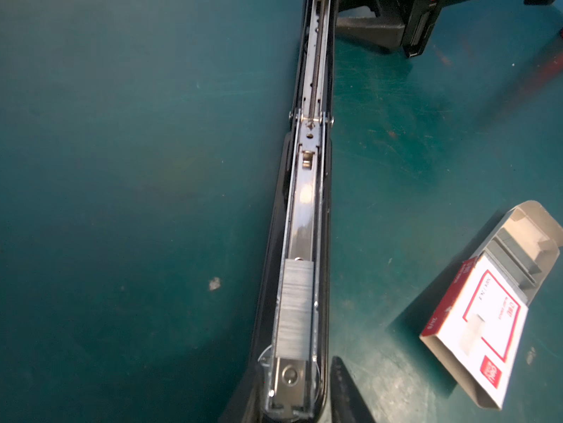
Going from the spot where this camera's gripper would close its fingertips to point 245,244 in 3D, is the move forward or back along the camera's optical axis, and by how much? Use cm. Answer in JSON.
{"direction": "forward", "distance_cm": 3.7}

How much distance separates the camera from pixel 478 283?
12.6 centimetres

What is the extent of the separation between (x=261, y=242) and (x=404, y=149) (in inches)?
5.12

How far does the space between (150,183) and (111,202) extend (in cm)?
2.0

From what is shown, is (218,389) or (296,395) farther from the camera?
(218,389)

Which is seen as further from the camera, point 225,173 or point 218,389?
point 225,173

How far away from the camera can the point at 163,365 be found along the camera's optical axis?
10.1 centimetres

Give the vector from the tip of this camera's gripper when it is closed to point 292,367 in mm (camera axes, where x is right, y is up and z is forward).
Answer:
(-1, 8, -16)

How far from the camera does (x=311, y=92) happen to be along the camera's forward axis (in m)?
0.130

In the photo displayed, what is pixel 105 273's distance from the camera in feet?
0.370

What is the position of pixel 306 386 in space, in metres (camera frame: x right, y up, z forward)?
(0.008, -0.052, 0.072)

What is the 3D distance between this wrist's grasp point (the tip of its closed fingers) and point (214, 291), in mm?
49

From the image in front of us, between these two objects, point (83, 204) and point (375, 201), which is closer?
point (83, 204)

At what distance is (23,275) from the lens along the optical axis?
0.108 m

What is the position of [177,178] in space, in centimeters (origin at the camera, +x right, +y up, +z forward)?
(-5.8, 1.7, 13.8)

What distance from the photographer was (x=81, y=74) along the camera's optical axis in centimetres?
15.7

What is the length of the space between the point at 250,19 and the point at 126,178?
0.164m

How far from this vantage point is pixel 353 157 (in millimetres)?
166

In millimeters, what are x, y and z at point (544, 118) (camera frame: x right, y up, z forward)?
(268, 88, 229)

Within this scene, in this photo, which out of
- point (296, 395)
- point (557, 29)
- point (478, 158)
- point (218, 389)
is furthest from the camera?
point (557, 29)

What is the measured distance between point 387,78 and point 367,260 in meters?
0.162

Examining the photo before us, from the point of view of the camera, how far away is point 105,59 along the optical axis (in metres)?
0.165

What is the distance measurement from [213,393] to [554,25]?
22.32 inches

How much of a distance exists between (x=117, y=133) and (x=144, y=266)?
77 mm

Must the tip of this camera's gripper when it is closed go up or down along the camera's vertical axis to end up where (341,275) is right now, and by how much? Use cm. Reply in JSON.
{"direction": "up", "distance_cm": 2.3}

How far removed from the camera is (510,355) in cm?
10.8

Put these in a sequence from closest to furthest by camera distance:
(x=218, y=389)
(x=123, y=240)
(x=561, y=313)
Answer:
(x=218, y=389) < (x=123, y=240) < (x=561, y=313)
